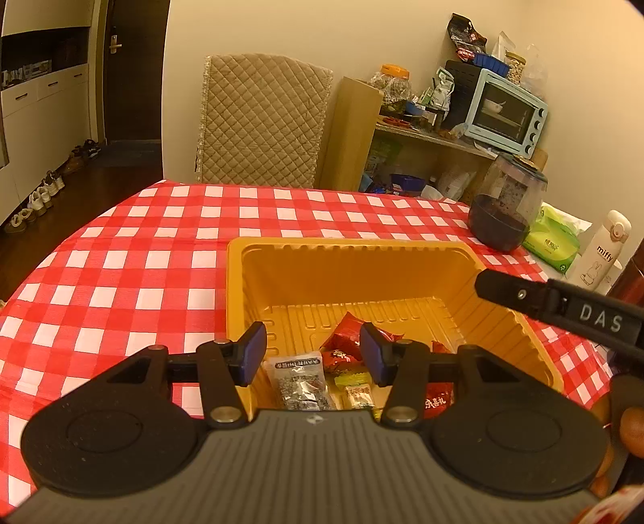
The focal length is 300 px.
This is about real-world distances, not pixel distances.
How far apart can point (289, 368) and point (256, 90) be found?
3.045 feet

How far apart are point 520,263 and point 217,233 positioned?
1.690 feet

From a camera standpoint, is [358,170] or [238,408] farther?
[358,170]

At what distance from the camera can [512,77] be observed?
0.874 metres

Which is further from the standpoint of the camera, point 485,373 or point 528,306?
point 528,306

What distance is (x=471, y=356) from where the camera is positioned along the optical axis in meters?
0.083

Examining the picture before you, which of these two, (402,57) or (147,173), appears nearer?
(402,57)

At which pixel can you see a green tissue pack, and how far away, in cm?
(556, 238), 47.9 cm

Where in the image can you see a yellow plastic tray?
[250, 282]

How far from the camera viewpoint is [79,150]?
6.325 feet

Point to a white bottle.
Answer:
(602,254)

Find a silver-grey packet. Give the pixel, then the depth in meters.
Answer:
(300,383), 0.212 meters

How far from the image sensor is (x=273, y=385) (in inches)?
8.44

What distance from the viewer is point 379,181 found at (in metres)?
1.246

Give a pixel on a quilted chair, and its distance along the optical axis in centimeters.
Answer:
[262, 121], 94.5 centimeters

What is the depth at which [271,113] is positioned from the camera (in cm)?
93.6

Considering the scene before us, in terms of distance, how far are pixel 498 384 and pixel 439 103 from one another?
1280mm

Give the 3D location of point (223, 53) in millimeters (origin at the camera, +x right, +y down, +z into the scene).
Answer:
(-352, -785, 945)

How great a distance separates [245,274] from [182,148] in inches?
44.94

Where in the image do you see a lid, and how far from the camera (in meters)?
[522, 165], 0.407 meters

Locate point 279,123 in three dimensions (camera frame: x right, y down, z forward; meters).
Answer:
(-0.120, -0.451, 0.962)

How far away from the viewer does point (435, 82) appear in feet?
3.508

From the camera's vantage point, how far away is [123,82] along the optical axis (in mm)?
2075
